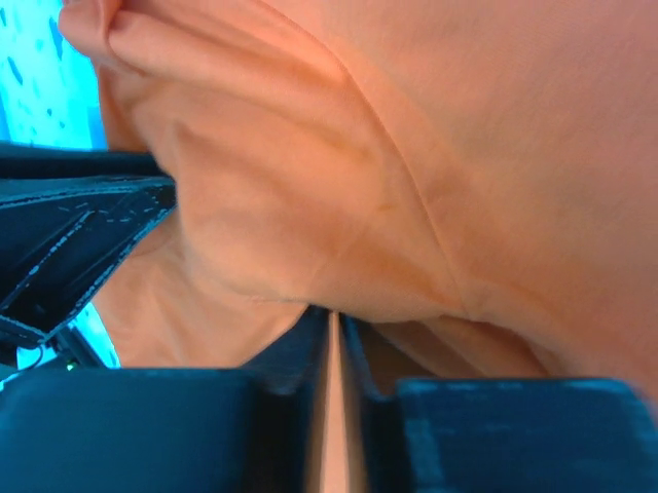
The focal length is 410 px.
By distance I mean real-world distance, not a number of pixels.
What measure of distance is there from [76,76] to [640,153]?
25.9cm

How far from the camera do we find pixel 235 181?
14.3 centimetres

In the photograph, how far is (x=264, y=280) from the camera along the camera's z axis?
5.51 inches

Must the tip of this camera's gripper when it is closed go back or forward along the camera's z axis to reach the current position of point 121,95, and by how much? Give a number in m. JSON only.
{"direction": "forward", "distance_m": 0.022}

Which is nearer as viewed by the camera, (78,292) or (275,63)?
(275,63)

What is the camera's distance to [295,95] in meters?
0.11

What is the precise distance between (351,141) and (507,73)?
4.4cm

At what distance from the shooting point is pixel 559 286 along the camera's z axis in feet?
0.30

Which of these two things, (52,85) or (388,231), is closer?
(388,231)

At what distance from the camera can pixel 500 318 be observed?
0.10 metres

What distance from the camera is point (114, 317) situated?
27.9 centimetres

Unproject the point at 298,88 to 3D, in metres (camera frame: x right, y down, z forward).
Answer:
(-0.011, -0.045, 0.110)

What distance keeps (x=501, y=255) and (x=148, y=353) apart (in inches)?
9.91

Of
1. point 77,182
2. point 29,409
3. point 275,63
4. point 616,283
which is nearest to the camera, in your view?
point 29,409

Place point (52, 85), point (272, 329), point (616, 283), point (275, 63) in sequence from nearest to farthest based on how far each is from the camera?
1. point (616, 283)
2. point (275, 63)
3. point (272, 329)
4. point (52, 85)

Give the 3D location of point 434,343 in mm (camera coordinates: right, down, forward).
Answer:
(30, 28, 125)

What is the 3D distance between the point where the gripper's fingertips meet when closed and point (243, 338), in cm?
7.2

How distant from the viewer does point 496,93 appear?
0.282ft

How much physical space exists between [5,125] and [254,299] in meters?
0.30

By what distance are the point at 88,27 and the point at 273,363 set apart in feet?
0.41

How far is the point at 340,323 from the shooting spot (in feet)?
0.42

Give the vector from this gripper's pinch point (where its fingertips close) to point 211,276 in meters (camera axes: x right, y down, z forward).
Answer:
(-0.051, -0.008, 0.020)

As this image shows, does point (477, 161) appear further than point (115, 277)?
No

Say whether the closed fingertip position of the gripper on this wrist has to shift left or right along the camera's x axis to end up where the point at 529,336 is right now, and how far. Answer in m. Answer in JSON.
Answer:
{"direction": "right", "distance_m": 0.048}

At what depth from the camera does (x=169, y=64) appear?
12.6 cm

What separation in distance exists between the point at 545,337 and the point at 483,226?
0.098 feet

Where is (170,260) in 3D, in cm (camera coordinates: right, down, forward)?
(-9.1, 0.4, 21.9)
